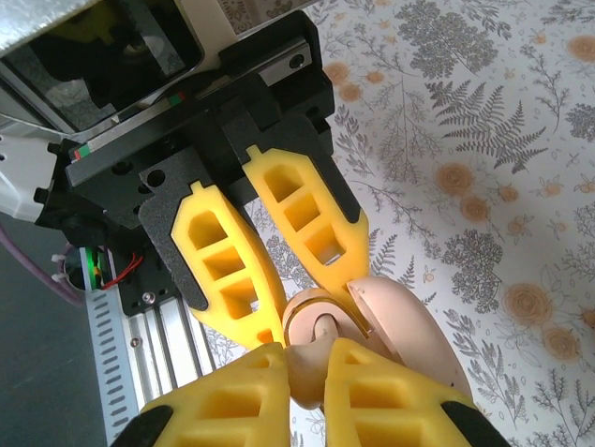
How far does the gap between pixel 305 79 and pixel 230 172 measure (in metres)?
0.05

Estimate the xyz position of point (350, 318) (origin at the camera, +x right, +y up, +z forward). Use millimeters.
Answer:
(15, -27, 106)

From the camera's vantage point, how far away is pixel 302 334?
4.14 inches

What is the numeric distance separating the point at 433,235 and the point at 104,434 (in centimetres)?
40.5

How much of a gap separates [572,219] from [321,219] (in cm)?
37.1

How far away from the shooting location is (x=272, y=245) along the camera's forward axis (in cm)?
42.1

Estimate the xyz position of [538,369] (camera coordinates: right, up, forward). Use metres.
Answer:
(0.217, -0.132, 0.324)

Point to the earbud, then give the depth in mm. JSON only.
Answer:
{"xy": [310, 379], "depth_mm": 85}

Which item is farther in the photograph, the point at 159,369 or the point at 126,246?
the point at 126,246

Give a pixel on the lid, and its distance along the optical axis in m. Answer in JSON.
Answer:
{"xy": [402, 326], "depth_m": 0.091}

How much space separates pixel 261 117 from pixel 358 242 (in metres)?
0.05

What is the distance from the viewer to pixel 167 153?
121mm

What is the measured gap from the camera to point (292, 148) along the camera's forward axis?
11.4cm

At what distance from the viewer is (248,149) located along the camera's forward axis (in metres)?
0.11

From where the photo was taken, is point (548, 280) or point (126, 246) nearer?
point (548, 280)

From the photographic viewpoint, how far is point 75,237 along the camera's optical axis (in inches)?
13.98

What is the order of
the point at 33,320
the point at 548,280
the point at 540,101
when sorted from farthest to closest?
the point at 33,320 > the point at 540,101 > the point at 548,280

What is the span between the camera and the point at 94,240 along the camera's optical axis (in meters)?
0.37

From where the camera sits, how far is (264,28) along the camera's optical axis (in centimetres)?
12.5
